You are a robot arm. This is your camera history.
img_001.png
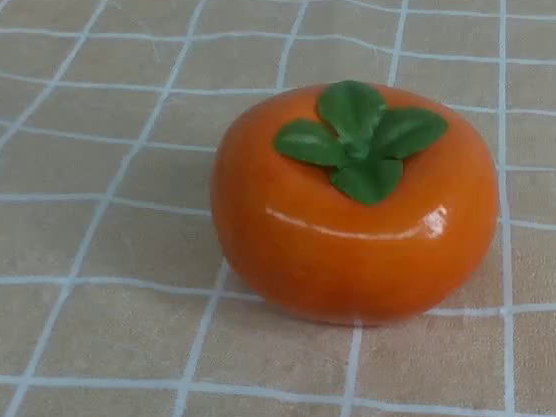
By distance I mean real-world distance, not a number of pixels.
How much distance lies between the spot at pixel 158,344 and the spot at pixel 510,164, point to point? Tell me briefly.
I'd say 0.151 meters.
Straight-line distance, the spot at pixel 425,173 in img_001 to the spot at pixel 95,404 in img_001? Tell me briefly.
About 0.118 meters, straight-line.
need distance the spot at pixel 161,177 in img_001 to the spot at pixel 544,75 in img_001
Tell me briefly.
About 0.173 meters, straight-line.
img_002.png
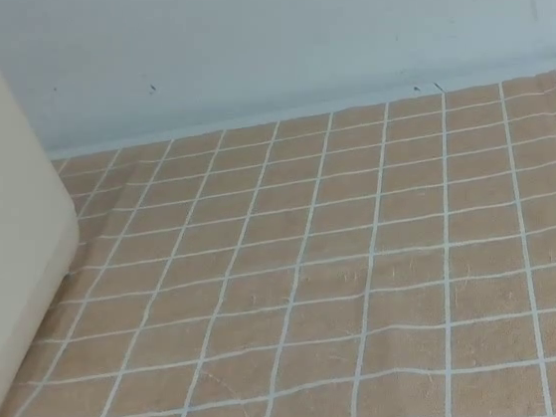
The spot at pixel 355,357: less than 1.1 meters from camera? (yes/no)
yes
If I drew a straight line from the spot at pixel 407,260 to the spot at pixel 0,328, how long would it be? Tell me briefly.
Roughly 0.238 meters in a straight line.
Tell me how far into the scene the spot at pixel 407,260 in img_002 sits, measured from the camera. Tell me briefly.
Around 0.555 meters.
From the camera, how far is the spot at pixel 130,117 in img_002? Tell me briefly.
Looks like 0.843 meters.
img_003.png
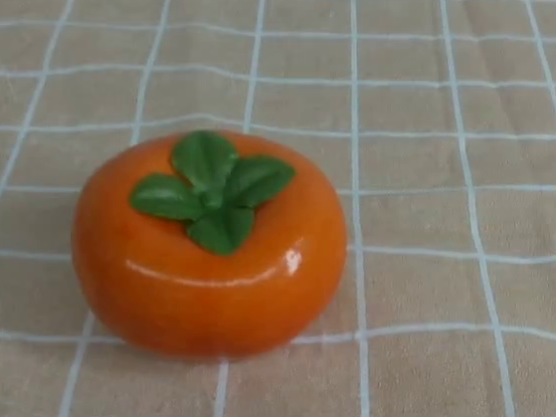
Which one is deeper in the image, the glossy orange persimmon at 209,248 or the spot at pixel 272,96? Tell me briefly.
I'd go with the spot at pixel 272,96.
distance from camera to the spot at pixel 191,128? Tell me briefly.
Roughly 0.409 meters from the viewpoint.
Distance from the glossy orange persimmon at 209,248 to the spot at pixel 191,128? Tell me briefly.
It comes to 0.140 meters.
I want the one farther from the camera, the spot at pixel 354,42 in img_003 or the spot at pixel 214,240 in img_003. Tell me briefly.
The spot at pixel 354,42 in img_003 is more distant.
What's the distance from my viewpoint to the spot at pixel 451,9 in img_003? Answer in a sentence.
The camera is 0.481 meters from the spot at pixel 451,9 in img_003.
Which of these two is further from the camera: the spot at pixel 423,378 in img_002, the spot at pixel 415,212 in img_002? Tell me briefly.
Probably the spot at pixel 415,212 in img_002.
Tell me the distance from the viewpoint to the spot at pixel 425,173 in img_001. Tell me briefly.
I'd say 0.255 meters.
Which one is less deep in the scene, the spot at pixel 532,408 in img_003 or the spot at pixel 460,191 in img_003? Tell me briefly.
Closer: the spot at pixel 532,408 in img_003
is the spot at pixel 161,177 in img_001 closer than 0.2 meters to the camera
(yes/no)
no
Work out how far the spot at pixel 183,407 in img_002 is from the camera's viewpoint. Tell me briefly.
The depth is 0.496 meters.
